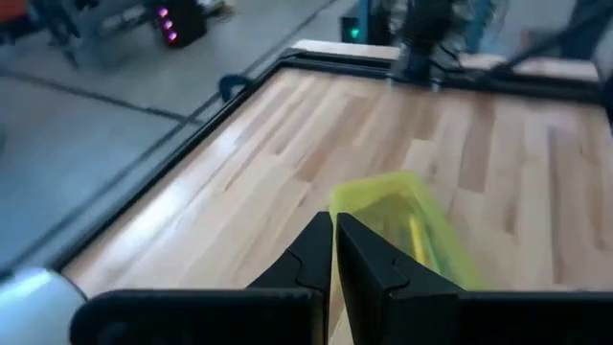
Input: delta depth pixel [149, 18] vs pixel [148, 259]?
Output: approximately 3.37 meters
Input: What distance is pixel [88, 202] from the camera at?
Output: approximately 1.85 meters
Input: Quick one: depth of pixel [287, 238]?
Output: approximately 0.47 meters
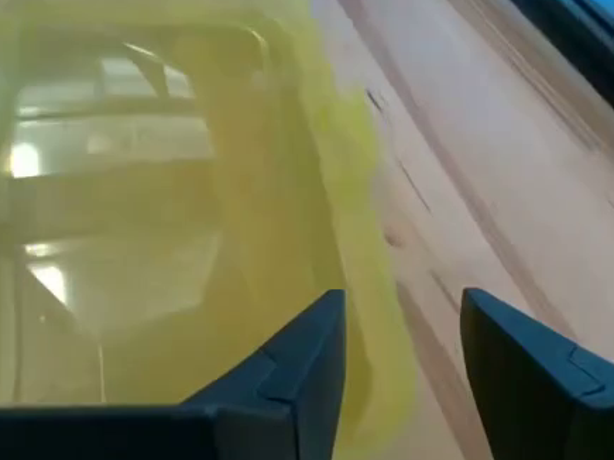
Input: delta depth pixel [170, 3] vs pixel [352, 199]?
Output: approximately 0.07 meters
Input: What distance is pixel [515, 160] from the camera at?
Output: approximately 0.19 meters
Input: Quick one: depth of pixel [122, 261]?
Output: approximately 0.17 meters
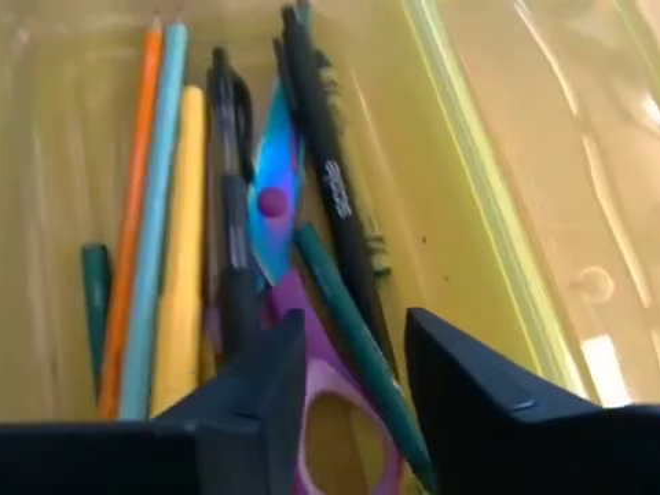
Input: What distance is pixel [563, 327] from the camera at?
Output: approximately 0.16 meters
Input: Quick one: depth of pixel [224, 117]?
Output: approximately 0.15 meters
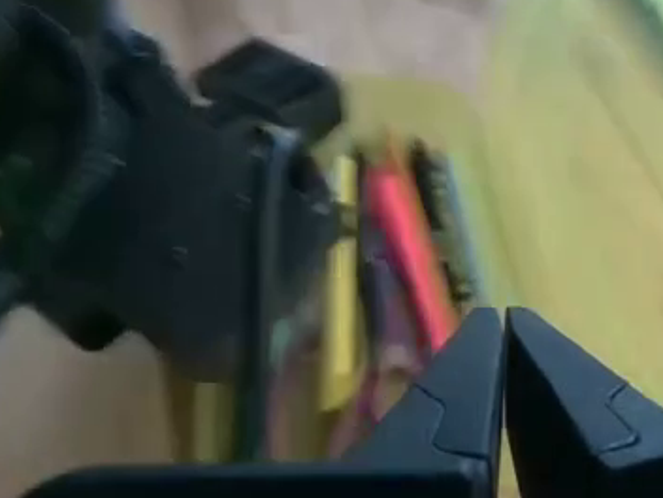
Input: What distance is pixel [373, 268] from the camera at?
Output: approximately 0.25 meters
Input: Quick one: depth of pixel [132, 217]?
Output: approximately 0.17 meters
